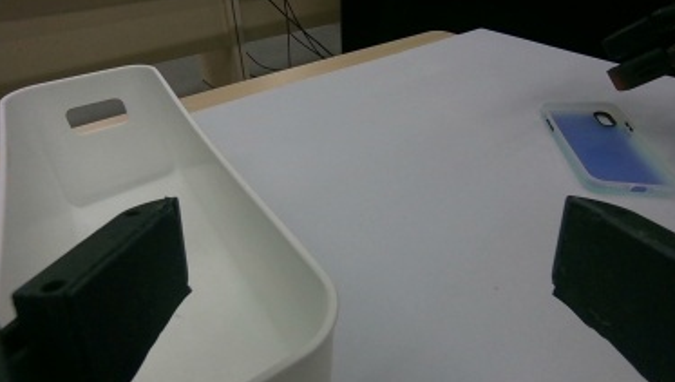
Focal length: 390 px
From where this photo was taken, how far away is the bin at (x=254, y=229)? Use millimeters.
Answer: Around 182 mm.
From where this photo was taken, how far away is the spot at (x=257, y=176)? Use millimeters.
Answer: Around 342 mm.
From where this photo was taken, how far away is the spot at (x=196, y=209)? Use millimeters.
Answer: Around 304 mm.
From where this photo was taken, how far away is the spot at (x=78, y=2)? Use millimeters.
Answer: Around 1366 mm.
